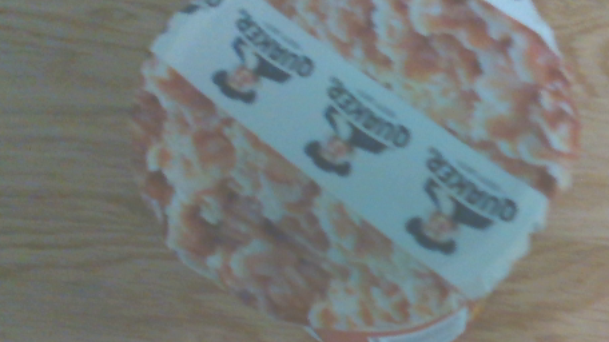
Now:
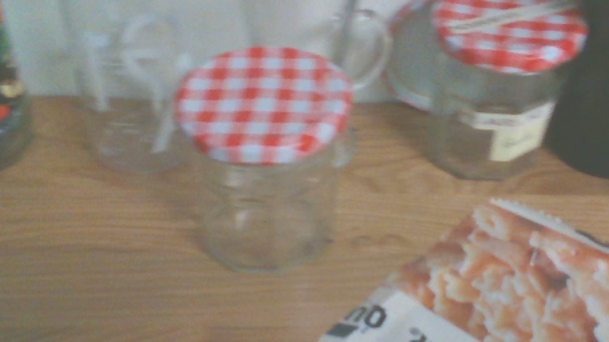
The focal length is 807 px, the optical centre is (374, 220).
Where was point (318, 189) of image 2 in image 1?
out of view
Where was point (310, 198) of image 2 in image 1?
out of view
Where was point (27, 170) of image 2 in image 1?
out of view
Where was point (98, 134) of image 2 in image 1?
out of view
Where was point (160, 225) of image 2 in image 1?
out of view
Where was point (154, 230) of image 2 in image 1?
out of view
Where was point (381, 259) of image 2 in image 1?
out of view
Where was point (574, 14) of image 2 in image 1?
out of view
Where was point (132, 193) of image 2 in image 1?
out of view
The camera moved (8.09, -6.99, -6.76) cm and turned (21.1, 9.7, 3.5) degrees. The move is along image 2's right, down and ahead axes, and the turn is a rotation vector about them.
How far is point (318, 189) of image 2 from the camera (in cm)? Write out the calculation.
Match in image 1: out of view, so can't triangulate
Depth by eye ≈ 39.1 cm
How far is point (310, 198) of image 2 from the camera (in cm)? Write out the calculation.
Match in image 1: out of view, so can't triangulate
Depth by eye ≈ 39.4 cm
